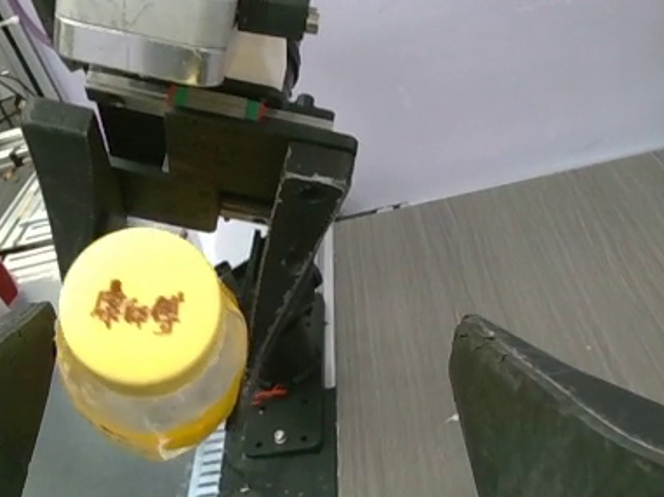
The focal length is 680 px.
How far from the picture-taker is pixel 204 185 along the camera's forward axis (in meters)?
0.24

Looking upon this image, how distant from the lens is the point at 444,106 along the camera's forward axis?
82.6 cm

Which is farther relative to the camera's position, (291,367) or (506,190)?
(506,190)

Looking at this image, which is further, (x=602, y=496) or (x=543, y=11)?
(x=543, y=11)

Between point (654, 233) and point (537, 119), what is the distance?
0.720 ft

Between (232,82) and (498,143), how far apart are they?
687 mm

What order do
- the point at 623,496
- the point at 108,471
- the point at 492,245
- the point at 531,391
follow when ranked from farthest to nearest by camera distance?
the point at 492,245, the point at 108,471, the point at 531,391, the point at 623,496

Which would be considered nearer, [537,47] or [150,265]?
[150,265]

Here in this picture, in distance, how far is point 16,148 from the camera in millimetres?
1296

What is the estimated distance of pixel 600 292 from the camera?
0.63 metres

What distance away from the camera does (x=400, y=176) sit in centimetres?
88.2

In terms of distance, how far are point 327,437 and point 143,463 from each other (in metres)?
0.17

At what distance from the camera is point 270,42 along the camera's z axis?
197 millimetres

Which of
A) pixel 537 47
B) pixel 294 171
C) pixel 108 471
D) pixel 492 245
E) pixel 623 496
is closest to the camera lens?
pixel 623 496

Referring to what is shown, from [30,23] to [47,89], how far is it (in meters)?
0.09

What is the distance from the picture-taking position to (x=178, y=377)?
118mm

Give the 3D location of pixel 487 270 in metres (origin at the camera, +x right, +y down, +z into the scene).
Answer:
(0.152, 0.021, 0.694)

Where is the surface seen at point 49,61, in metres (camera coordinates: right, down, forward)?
(-0.327, -0.216, 0.754)

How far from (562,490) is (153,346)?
68 millimetres

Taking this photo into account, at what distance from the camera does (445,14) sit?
0.76m

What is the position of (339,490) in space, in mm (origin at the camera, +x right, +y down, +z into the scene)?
(5, 188, 534)

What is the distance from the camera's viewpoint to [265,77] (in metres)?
0.21

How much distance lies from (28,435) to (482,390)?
88 mm
